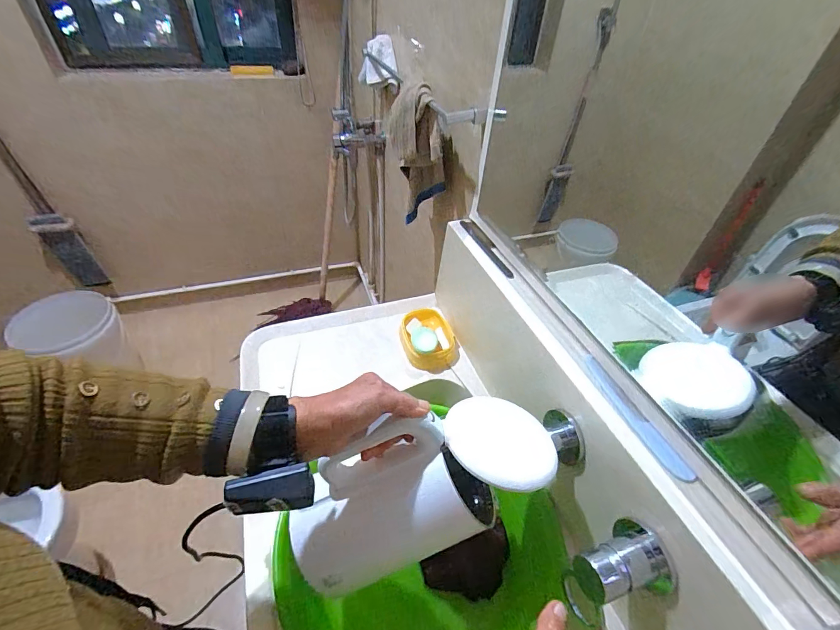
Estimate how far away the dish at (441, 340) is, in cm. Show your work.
Edges: (415, 309), (440, 373)
Actual size ≈ 13.2 cm
Size in the image = √((440 - 415)² + (373 - 309)²) = 69 px
Focal length ≈ 390 px
Distance = focal length × actual size / size in the image = 390 × 13.2 / 69 = 74.6 cm
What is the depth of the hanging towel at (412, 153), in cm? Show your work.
Edges: (403, 84), (431, 198)
Actual size ≈ 24.5 cm
Size in the image = √((431 - 403)² + (198 - 84)²) = 117 px
Distance = focal length × actual size / size in the image = 390 × 24.5 / 117 = 81.7 cm
